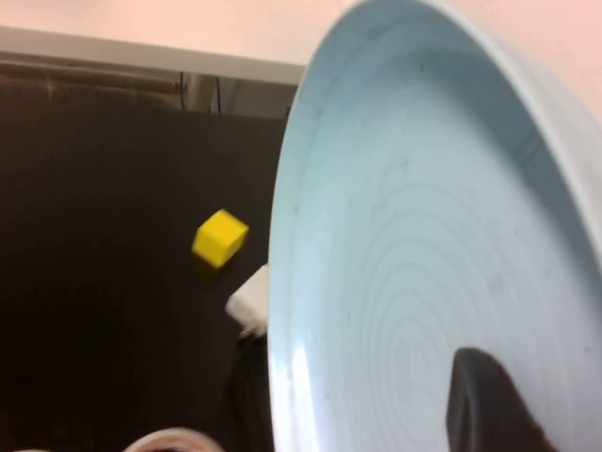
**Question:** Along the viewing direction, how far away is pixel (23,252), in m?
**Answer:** 0.523

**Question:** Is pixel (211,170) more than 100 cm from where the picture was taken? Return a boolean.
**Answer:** False

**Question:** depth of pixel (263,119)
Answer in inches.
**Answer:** 30.0

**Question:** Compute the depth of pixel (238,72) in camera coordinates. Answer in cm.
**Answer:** 83.9

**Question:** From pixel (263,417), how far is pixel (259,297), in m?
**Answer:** 0.114

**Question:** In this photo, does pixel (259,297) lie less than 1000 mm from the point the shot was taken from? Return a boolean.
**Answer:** True

